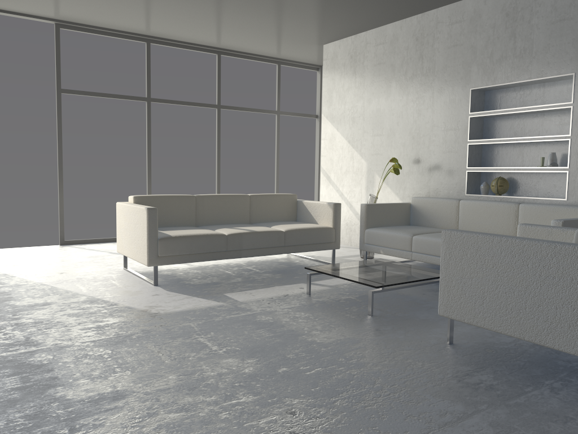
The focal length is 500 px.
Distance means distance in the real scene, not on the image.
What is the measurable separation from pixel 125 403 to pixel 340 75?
199 inches

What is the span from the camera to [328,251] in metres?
5.65

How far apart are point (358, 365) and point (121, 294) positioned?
1.94 metres

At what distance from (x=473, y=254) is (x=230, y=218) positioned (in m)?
2.79

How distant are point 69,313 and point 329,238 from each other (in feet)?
7.93

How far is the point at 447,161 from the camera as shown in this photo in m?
4.88

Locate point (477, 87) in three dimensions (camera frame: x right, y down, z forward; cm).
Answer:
(172, -118, 458)

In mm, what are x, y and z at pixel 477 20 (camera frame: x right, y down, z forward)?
(1716, -1783, 4550)

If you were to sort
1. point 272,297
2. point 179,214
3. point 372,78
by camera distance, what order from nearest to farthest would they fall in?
point 272,297, point 179,214, point 372,78

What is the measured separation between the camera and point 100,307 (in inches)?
124

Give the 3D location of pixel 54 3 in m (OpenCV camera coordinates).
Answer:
(-2.32, -2.11, 4.96)

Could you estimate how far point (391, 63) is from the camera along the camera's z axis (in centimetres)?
543

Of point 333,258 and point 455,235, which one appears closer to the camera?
point 455,235

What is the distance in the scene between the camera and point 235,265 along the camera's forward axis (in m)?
4.65

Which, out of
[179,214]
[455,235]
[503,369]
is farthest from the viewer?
[179,214]

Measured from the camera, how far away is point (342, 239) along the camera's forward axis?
244 inches

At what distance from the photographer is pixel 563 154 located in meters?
4.17

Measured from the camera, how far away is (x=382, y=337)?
2.67 metres

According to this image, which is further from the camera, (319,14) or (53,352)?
(319,14)

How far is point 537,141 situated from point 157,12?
3.87 m

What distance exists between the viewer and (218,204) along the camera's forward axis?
15.3 feet

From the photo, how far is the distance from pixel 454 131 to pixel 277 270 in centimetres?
215
